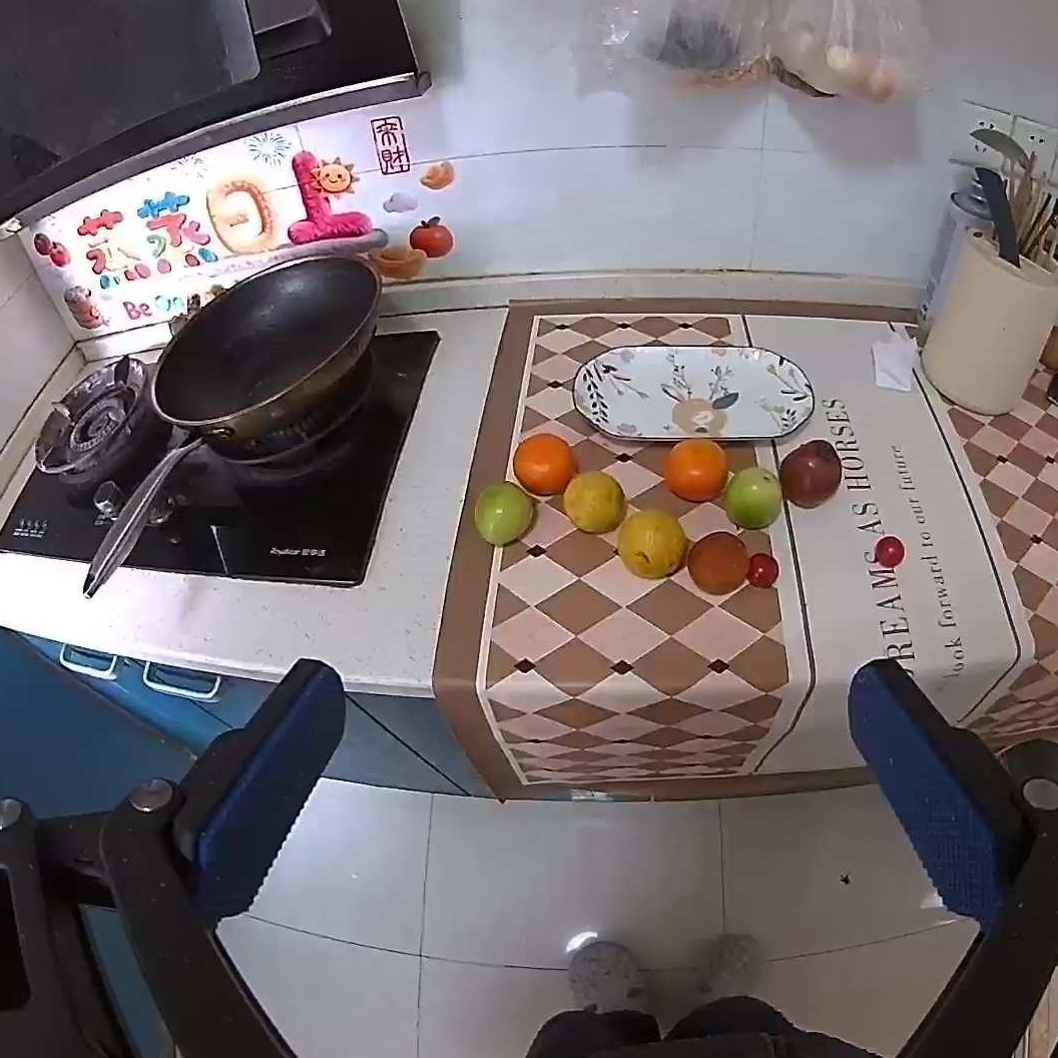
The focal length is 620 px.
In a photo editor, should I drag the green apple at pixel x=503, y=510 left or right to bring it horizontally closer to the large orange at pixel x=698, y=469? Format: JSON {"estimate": "right"}
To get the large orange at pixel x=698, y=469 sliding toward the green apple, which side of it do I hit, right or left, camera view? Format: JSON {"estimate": "right"}
